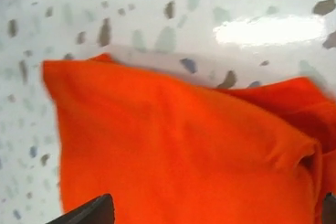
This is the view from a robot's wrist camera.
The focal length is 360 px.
[request] Robot, how far forward along the approach axis is the shirt at column 194, row 182 from your fingertips?
[reply] 68 mm
[request] Is the shirt at column 194, row 182 leftwards compared to the claw?
[reply] yes
